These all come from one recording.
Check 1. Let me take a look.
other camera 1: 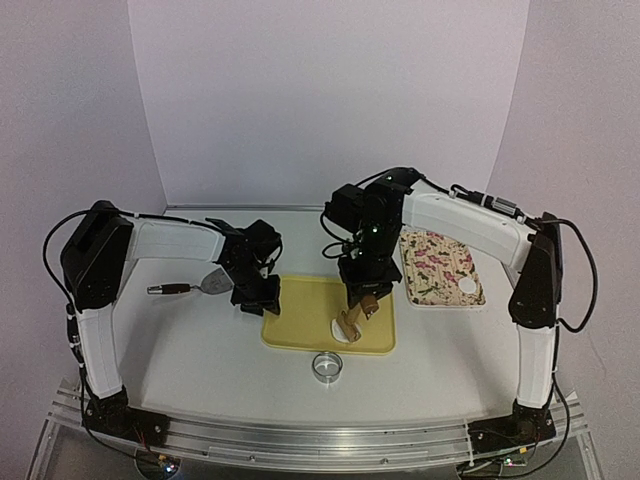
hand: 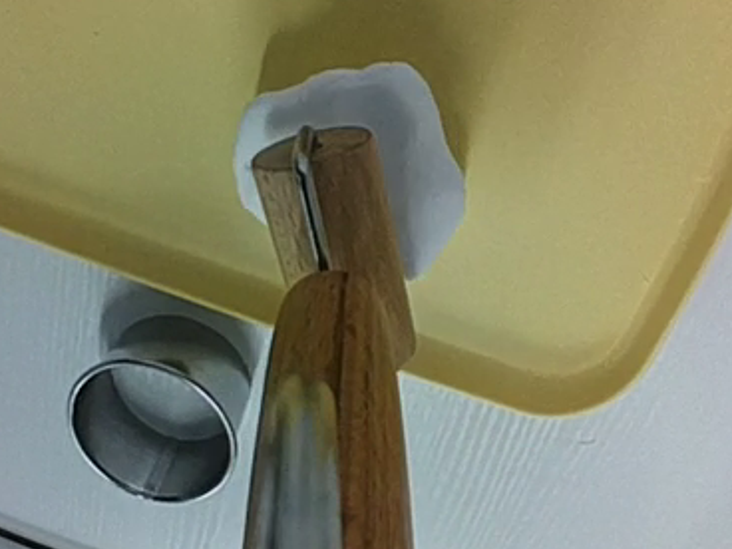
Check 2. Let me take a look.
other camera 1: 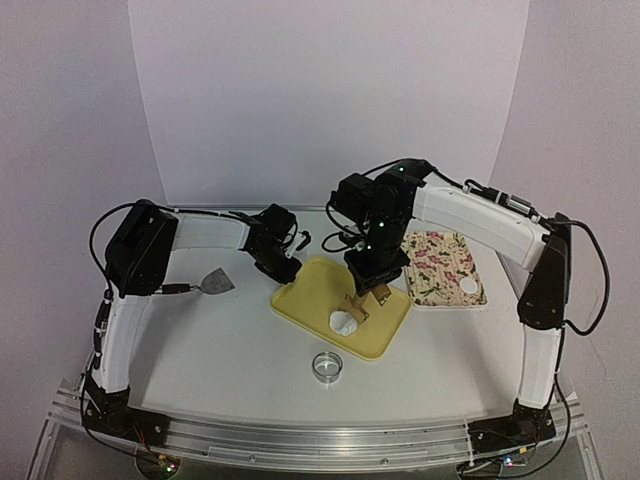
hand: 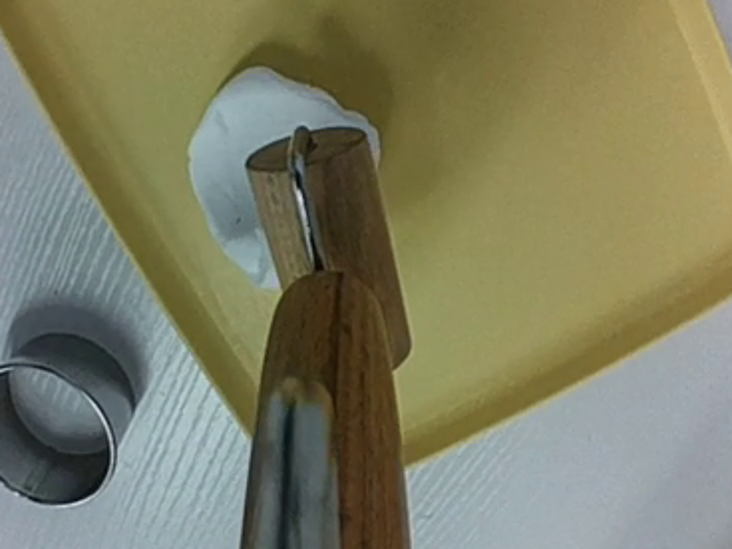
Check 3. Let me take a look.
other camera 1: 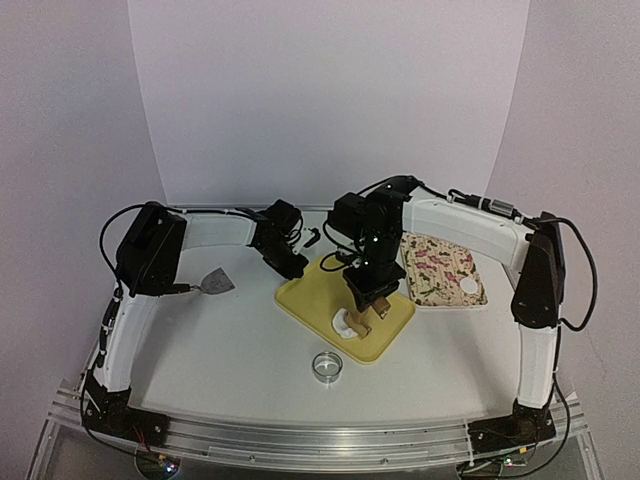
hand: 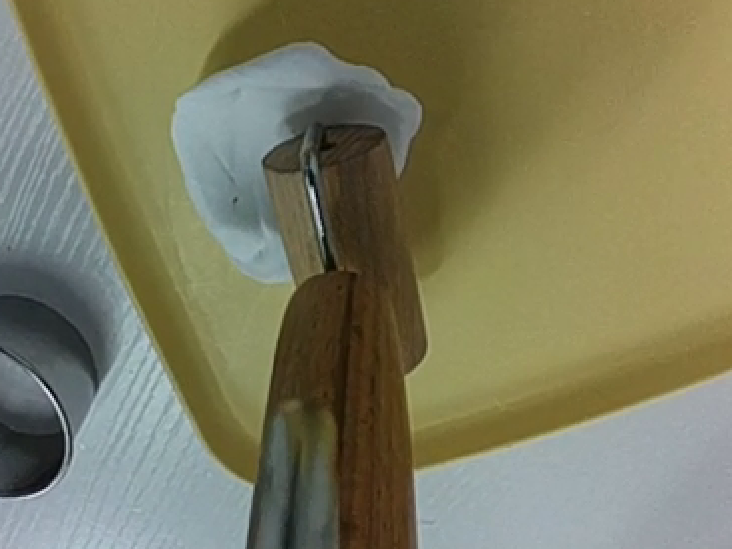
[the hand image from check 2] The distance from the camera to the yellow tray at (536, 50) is 0.225 meters.
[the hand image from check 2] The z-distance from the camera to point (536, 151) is 0.235 meters.
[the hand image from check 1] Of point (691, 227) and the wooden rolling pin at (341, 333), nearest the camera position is the wooden rolling pin at (341, 333).
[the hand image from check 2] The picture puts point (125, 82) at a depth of 0.222 meters.
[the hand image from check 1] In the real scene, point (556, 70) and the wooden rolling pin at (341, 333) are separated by 0.127 meters, point to point.
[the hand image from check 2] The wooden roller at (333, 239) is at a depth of 0.145 meters.
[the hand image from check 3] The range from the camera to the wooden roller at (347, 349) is 0.101 meters.
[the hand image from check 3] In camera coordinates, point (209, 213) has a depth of 0.174 meters.
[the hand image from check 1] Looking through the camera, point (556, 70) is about 0.193 meters away.
